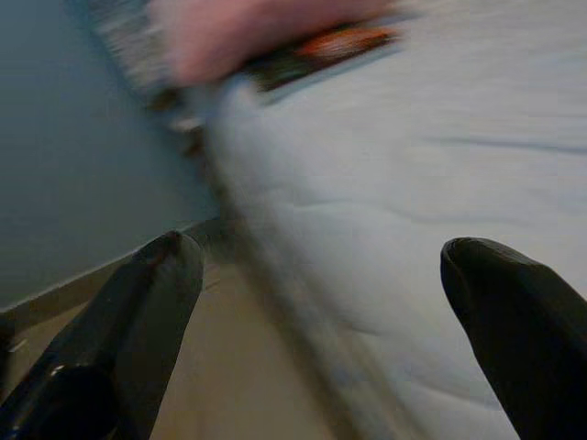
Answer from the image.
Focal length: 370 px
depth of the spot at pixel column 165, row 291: 7.7 centimetres
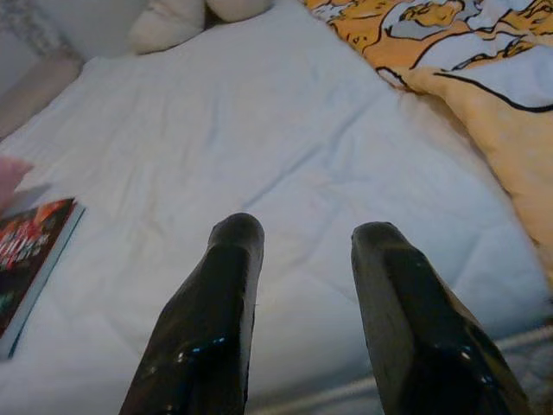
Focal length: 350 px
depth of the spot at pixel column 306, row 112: 50.8 centimetres
